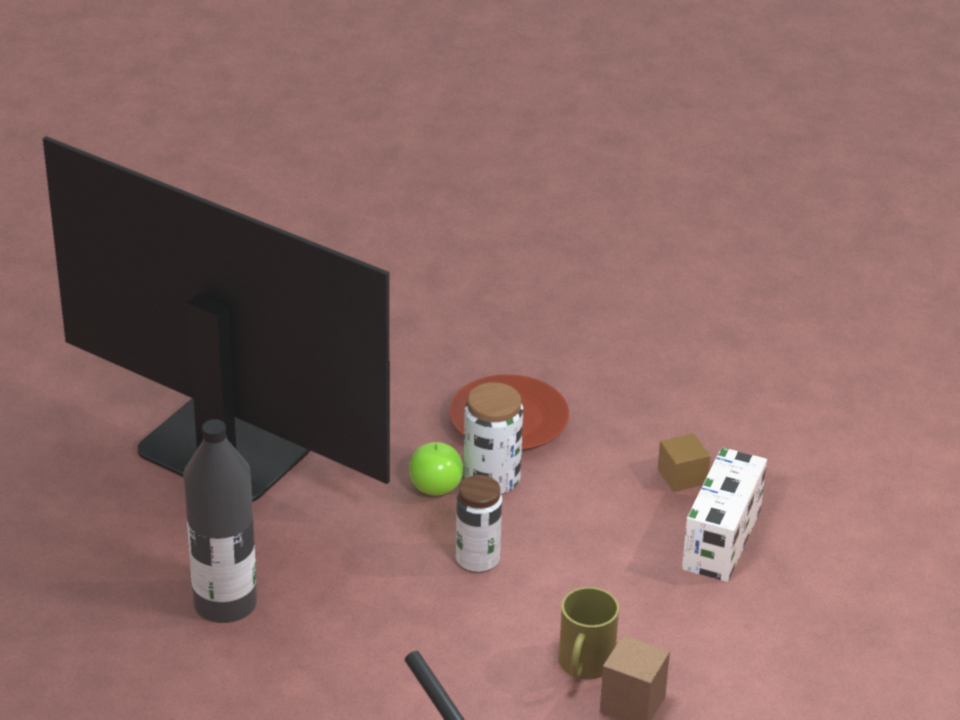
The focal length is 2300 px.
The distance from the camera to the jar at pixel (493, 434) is 329 centimetres.
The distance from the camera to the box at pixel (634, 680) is 297 centimetres.
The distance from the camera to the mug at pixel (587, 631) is 302 centimetres.
